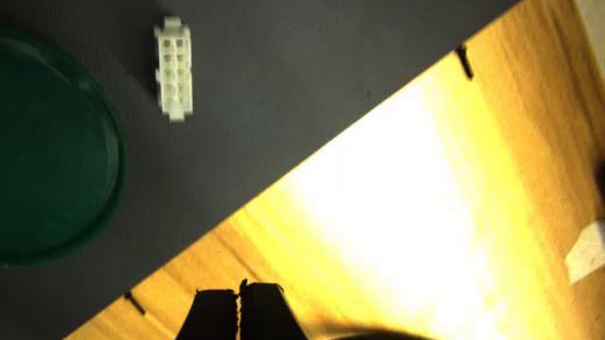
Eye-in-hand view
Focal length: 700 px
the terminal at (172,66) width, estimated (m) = 0.010
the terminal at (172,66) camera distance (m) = 0.208
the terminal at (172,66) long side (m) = 0.031
